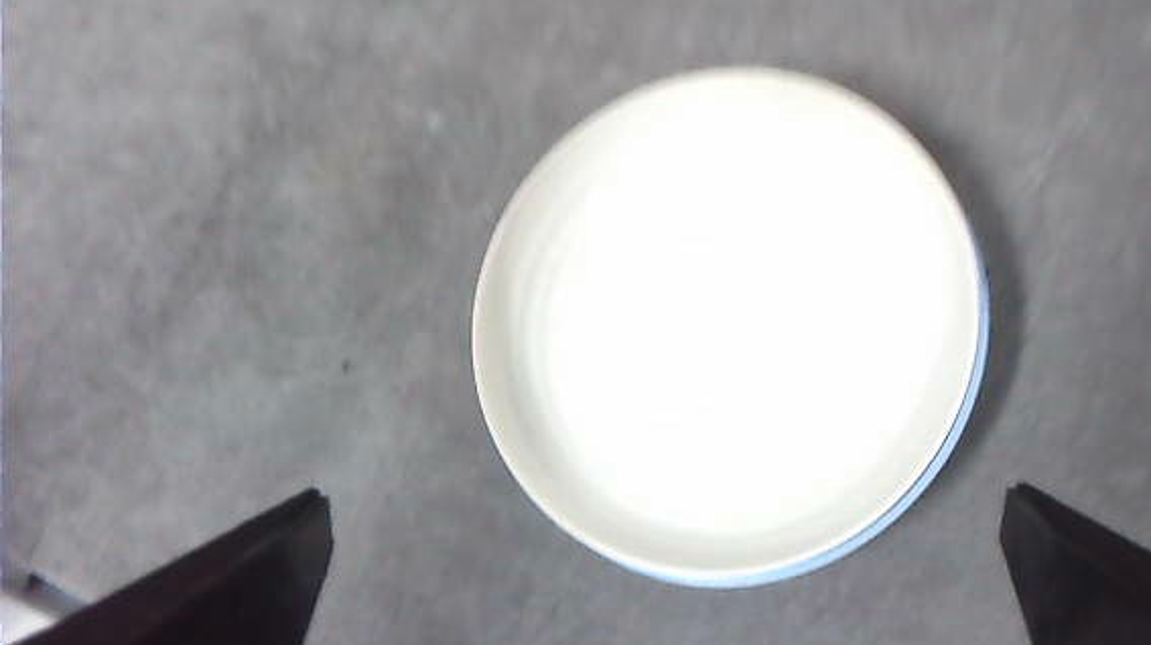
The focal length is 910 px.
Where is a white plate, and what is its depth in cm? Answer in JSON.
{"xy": [733, 299], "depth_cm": 37.9}
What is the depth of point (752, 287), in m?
0.378
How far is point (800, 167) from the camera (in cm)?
38.5
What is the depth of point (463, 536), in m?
0.398
